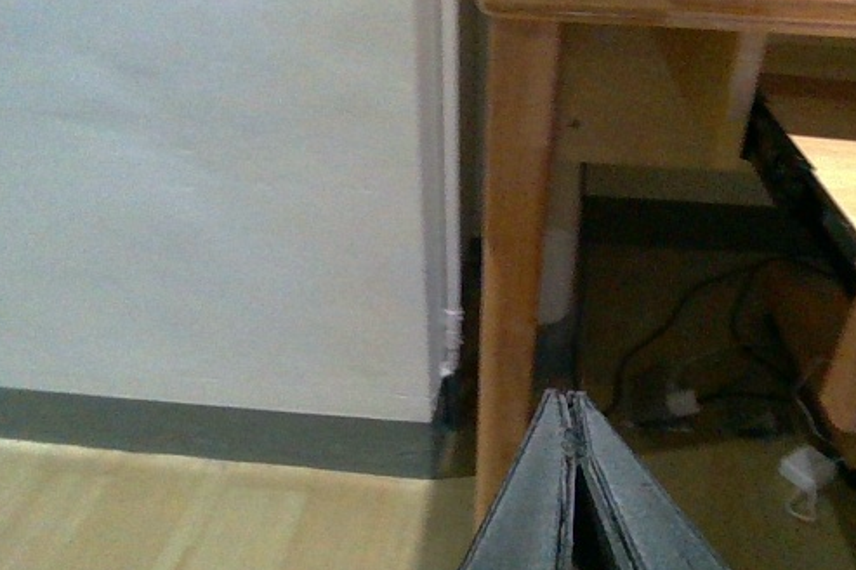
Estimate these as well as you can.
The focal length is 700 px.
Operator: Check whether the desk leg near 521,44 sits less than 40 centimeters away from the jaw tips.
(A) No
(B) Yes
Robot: B
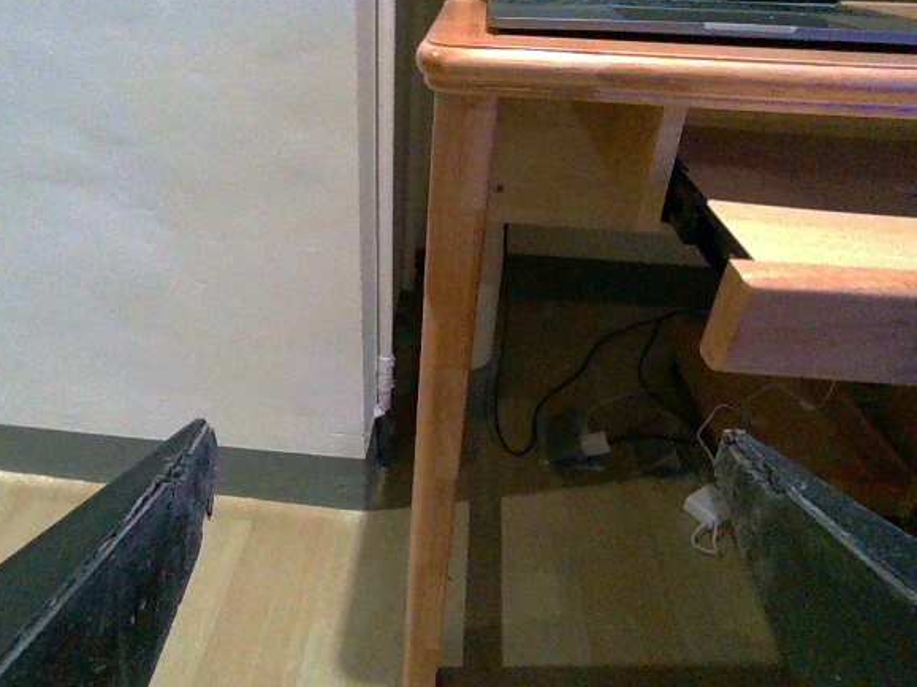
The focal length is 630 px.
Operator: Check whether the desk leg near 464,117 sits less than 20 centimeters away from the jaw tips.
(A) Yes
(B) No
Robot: B
